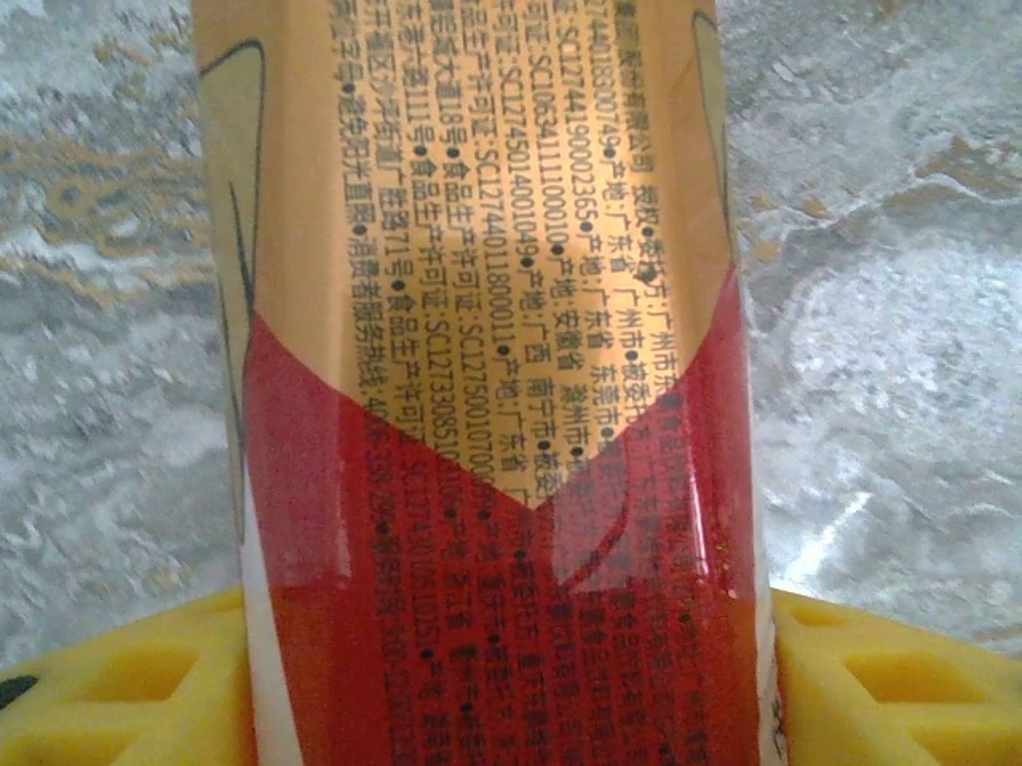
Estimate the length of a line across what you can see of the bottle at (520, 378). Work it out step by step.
Real span ≈ 5.1 cm
Opposite edges: (231, 403), (746, 360)
Apparent span = sqrt((746 - 231)^2 + (403 - 360)^2) = 517 px
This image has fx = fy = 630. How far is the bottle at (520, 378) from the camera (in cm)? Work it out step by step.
Distance = focal length * real span / apparent span = 630 * 5.1 / 517 = 6.2 cm
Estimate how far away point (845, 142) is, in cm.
13.7
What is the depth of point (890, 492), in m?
0.143
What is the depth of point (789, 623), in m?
0.076
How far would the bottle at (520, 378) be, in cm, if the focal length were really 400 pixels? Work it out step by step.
Distance = focal length * real span / apparent span = 400 * 5.1 / 517 = 3.9 cm
